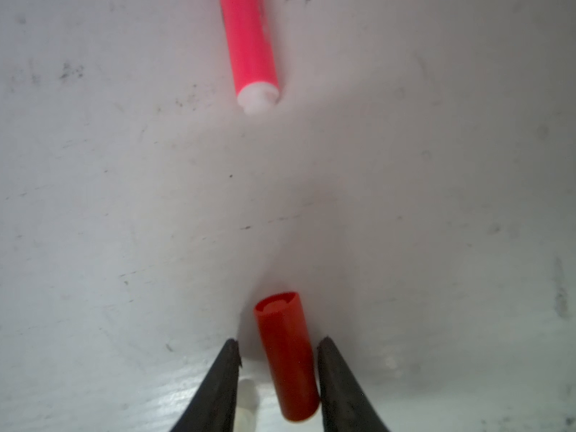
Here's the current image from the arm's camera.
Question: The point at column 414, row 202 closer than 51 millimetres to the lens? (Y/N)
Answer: N.

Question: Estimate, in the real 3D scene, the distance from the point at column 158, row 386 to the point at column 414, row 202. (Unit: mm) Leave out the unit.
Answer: 126

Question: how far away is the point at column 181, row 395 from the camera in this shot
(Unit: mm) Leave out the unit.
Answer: 102

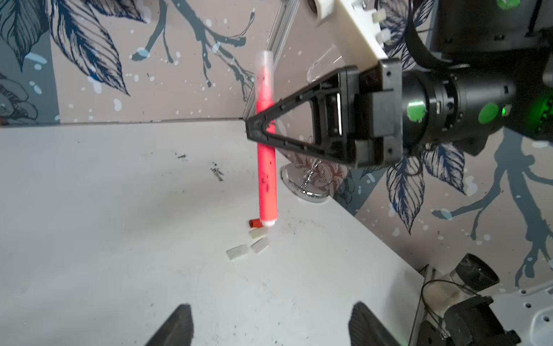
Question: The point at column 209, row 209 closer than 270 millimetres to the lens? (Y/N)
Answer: N.

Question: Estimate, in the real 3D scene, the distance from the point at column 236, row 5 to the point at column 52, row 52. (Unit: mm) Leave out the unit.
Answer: 436

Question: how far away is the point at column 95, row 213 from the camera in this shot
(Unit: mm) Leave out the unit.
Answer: 365

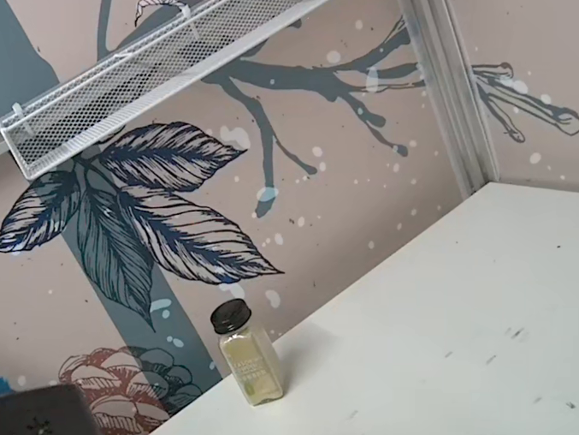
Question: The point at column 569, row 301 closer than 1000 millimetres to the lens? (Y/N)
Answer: Y.

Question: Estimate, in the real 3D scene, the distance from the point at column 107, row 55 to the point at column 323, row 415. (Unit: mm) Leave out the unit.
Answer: 439

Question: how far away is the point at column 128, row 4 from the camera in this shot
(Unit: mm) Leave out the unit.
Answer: 656

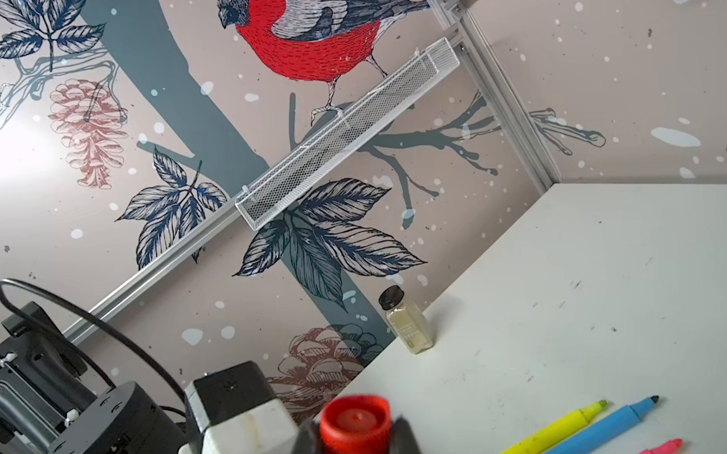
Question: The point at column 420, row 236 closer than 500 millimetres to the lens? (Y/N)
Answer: N.

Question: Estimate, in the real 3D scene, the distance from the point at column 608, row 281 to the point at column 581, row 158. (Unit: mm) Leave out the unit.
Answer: 320

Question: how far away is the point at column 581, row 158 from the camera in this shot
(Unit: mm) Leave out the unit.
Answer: 770

